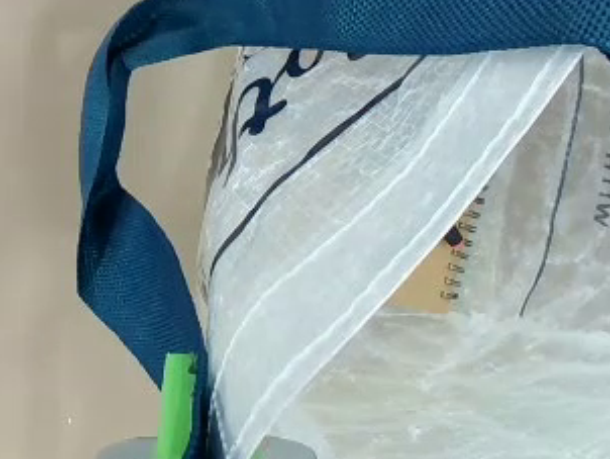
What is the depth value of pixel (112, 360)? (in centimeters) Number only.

37.8

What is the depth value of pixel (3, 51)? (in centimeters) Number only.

32.5

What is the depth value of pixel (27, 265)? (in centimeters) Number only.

35.1

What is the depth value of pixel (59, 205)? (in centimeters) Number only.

35.1

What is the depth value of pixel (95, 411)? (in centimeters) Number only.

38.1

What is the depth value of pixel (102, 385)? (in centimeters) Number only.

37.9

